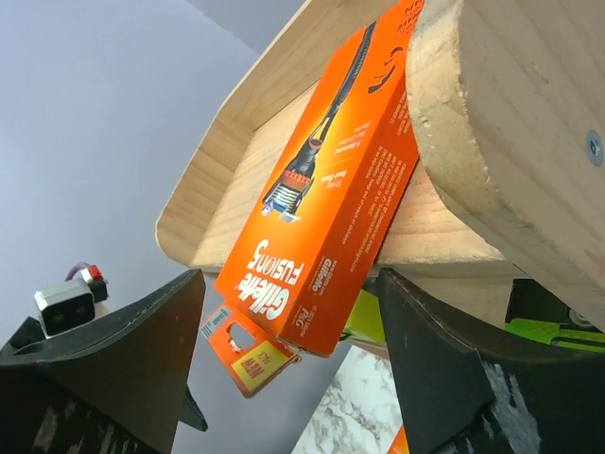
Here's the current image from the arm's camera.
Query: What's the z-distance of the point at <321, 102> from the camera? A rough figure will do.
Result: 21 cm
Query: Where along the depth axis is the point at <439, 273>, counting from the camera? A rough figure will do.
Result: 13 cm
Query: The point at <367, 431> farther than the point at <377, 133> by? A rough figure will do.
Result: 51 cm
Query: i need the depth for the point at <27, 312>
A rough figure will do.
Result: 59 cm
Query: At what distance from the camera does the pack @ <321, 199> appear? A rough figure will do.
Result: 16 cm
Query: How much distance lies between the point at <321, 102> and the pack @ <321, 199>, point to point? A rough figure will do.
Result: 8 cm
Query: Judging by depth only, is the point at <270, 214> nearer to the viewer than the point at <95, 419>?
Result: no
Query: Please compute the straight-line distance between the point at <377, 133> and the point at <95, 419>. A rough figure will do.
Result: 12 cm
